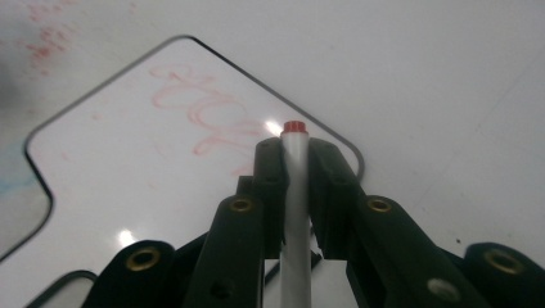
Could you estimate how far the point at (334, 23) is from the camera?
Estimated at 24.3 centimeters.
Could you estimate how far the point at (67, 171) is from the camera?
Estimated at 19.1 centimeters.
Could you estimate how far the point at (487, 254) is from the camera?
Estimated at 5.6 centimeters.
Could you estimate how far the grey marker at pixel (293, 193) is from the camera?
Estimated at 9.9 centimeters.
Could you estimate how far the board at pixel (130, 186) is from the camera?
Estimated at 18.0 centimeters.
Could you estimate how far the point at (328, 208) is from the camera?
Estimated at 7.8 centimeters.
